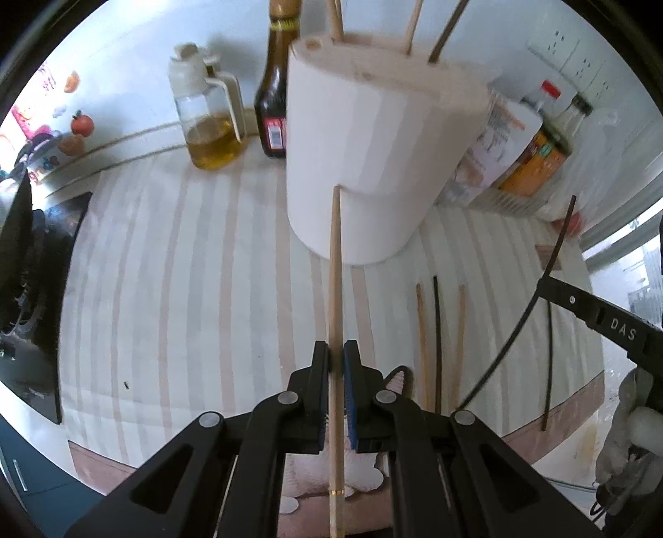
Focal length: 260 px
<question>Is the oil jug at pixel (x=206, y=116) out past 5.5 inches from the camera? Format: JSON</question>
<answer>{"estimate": true}</answer>
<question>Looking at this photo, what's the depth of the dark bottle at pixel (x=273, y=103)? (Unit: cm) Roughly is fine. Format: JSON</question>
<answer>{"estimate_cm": 24}</answer>
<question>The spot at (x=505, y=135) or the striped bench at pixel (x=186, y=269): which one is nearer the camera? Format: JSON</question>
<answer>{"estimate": "spot at (x=505, y=135)"}</answer>
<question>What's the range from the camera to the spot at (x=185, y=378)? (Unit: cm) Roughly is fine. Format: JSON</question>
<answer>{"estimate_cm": 24}</answer>
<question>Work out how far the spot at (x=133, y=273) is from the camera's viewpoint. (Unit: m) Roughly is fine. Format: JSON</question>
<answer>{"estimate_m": 0.26}</answer>
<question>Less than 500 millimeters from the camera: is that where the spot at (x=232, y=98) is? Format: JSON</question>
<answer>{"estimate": true}</answer>
